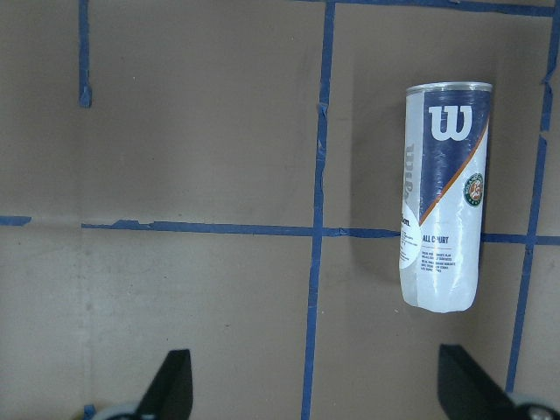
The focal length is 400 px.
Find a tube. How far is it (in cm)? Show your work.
Pixel: (444, 197)
Opposite edges: (440, 312), (449, 82)
Span in pixels = sqrt((449 - 440)^2 + (312 - 82)^2) = 230 px
Physical span ≈ 21.3 cm
Depth = focal length * physical span / span in pixels = 400 * 21.3 / 230 = 37.0 cm
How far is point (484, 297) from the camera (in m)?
0.458
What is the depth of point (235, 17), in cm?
40.4
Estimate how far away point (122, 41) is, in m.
0.403
